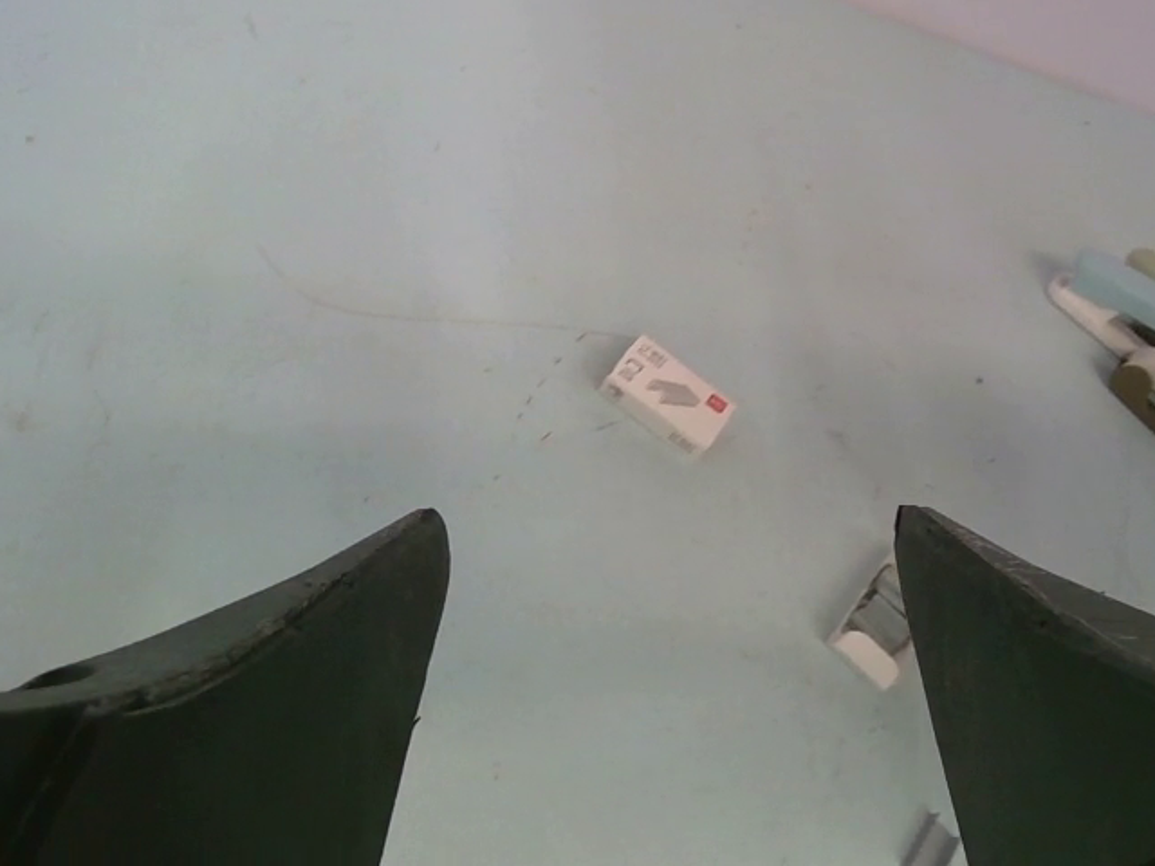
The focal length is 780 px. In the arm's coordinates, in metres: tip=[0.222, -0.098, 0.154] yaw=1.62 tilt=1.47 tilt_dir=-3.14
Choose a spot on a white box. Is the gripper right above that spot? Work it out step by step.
White box: at (650, 386)
Going straight down, the gripper lands at: (510, 709)
Error right in the image ≈ 0.042 m
Error up in the image ≈ 0.136 m
Image right, in the arm's axes = (cos(yaw), sin(yaw)) = (cos(1.62), sin(1.62)) = (-0.049, 0.999)
Image up, in the arm's axes = (-sin(yaw), cos(yaw)) = (-0.999, -0.049)
Move = error right · image right + error up · image up = 0.042 · (-0.049, 0.999) + 0.136 · (-0.999, -0.049) = (-0.138, 0.035) m
Target = tip + move = (0.222, -0.098) + (-0.138, 0.035) = (0.084, -0.063) m
Length of the move = √((-0.138)² + 0.035²) = 0.142 m
Lined up (within 0.02 m)? 0.142 ≥ 0.02, so no
